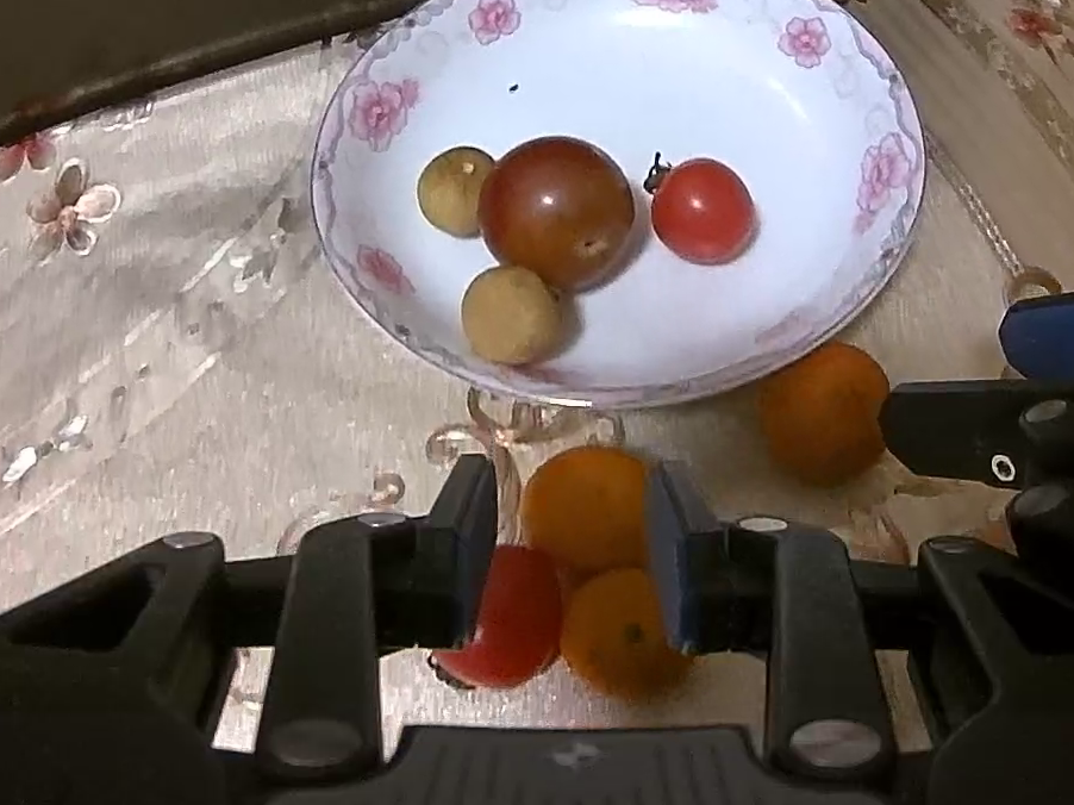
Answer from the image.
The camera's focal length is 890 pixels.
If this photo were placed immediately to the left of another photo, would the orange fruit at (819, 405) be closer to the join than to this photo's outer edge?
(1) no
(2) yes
(2)
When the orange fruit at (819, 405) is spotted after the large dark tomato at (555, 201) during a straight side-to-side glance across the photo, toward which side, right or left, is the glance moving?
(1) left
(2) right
(2)
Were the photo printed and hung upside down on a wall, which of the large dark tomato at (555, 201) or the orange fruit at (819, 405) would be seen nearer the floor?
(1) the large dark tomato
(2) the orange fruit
(1)
